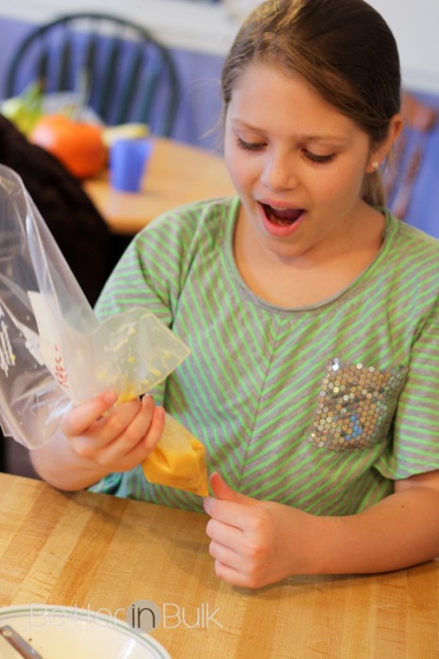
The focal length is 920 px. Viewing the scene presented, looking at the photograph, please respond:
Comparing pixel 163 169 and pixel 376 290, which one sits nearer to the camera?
pixel 376 290

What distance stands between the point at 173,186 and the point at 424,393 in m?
1.33

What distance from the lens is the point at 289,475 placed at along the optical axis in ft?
3.76

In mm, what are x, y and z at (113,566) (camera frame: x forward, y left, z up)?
(941, 108, -242)

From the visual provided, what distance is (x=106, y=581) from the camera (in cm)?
92

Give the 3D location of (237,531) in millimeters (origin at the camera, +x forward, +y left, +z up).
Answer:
(935, -19, -205)

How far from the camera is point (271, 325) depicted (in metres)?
1.16

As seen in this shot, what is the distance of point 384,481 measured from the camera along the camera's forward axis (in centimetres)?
118

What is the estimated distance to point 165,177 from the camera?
2.39m

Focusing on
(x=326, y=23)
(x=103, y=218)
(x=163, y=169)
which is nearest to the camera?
(x=326, y=23)

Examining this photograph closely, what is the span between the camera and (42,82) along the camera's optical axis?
3521mm

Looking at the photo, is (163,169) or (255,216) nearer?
(255,216)

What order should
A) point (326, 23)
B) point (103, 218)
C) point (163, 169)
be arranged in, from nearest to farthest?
point (326, 23), point (103, 218), point (163, 169)

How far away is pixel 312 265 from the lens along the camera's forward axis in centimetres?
119

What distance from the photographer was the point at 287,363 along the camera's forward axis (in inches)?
45.0

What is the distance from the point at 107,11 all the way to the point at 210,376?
2750mm

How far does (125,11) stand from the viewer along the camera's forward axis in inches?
140

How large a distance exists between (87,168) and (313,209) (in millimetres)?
1311

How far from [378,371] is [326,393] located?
0.07 m

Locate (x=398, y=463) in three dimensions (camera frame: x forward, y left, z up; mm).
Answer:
(1112, -217, -162)

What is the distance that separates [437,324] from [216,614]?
45 cm

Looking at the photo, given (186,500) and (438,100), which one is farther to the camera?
(438,100)

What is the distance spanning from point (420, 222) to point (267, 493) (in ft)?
8.33
